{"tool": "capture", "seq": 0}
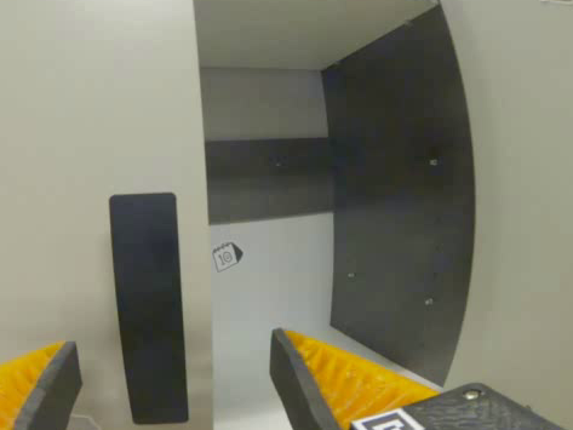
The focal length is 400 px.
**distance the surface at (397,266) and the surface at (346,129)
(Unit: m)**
0.217 m

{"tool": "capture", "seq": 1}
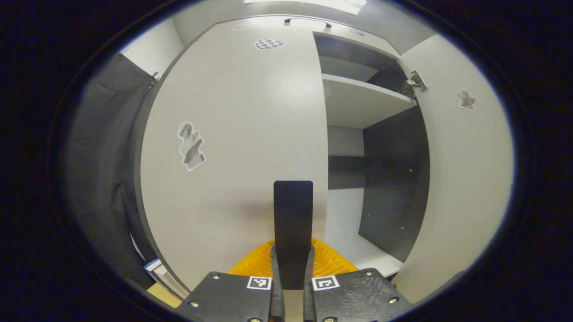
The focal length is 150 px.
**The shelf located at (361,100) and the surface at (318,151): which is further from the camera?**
the shelf located at (361,100)

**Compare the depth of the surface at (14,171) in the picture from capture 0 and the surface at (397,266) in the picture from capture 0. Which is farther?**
the surface at (397,266) in the picture from capture 0

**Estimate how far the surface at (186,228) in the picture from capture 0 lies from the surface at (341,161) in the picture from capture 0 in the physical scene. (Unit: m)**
0.388 m

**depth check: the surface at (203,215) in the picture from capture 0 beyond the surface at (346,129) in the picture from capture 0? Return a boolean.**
false

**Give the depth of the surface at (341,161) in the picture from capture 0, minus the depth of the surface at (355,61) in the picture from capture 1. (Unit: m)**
0.242 m

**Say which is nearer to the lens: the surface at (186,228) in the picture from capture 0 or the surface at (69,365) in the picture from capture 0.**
the surface at (69,365) in the picture from capture 0

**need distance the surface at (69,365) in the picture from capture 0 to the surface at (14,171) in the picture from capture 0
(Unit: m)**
0.109 m

